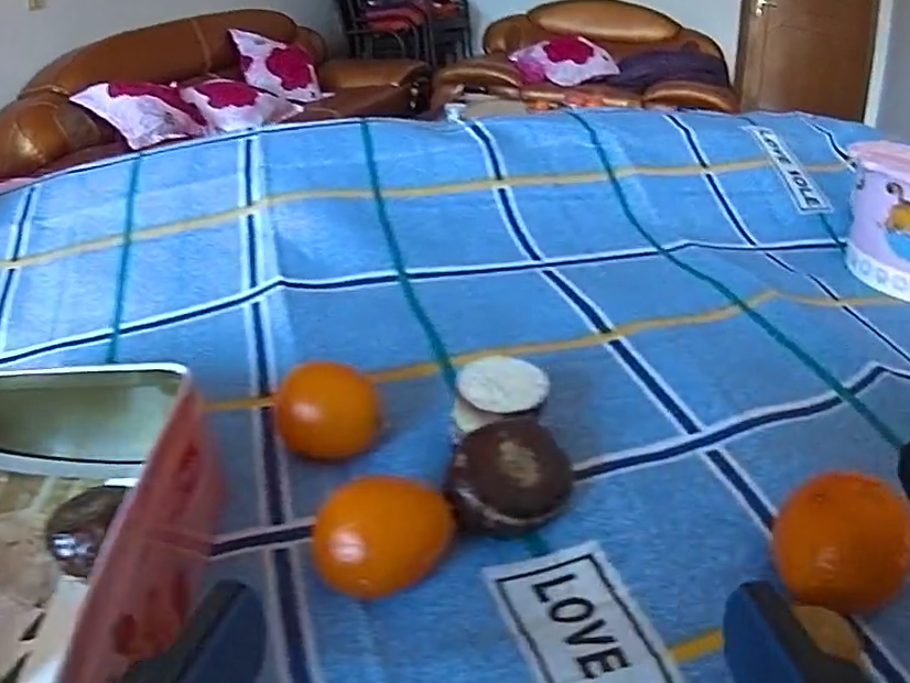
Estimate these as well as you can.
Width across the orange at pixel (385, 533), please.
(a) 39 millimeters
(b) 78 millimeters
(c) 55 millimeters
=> (a) 39 millimeters
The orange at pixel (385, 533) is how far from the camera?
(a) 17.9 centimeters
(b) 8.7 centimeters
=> (a) 17.9 centimeters
